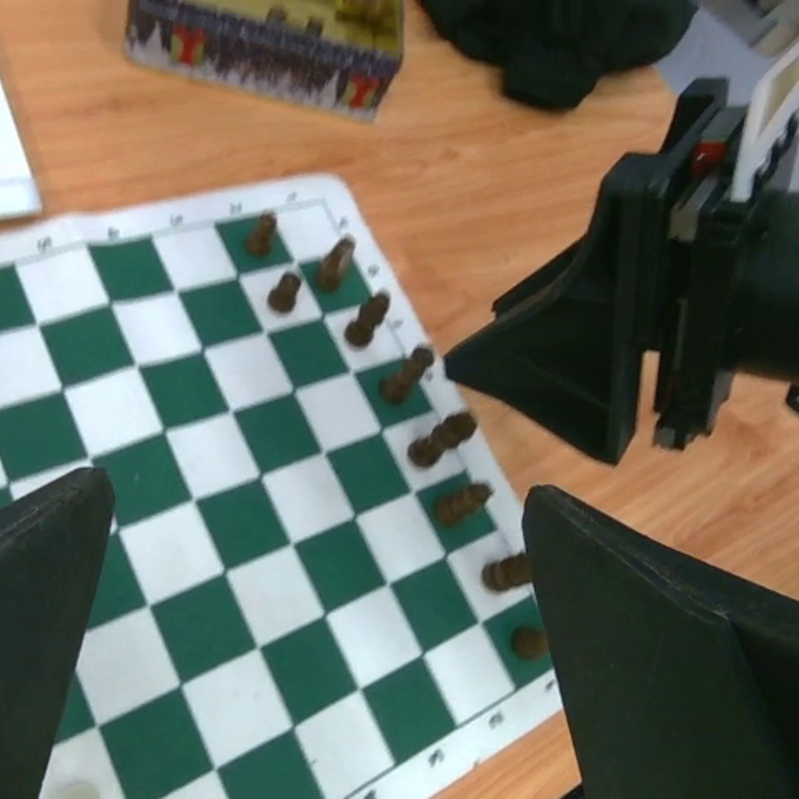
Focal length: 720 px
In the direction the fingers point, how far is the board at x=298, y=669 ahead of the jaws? Approximately 4 cm.
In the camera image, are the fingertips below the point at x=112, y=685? No.
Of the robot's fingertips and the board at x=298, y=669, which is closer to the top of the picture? The robot's fingertips.
